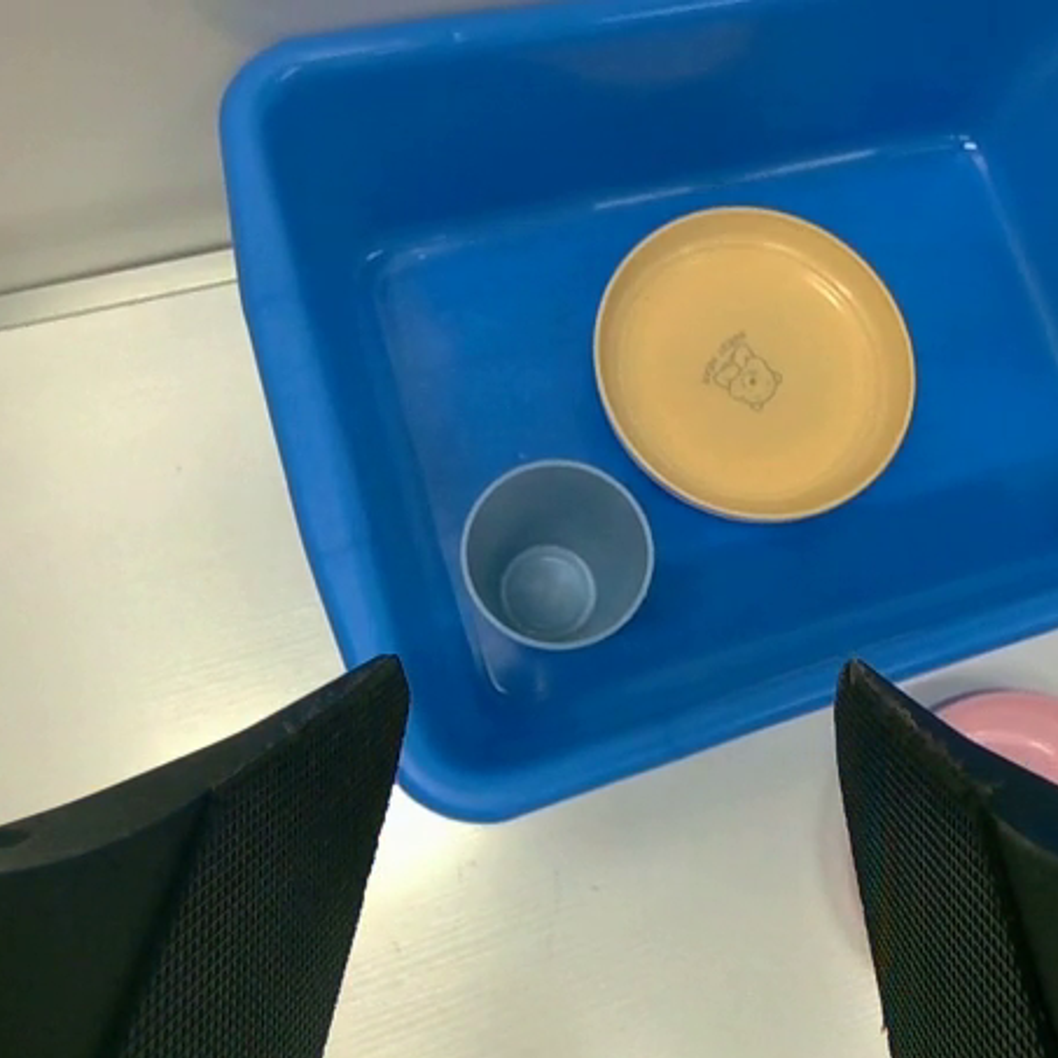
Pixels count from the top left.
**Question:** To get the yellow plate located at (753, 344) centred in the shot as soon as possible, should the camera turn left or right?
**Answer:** right

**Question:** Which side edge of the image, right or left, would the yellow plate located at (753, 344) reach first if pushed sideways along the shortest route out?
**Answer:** right

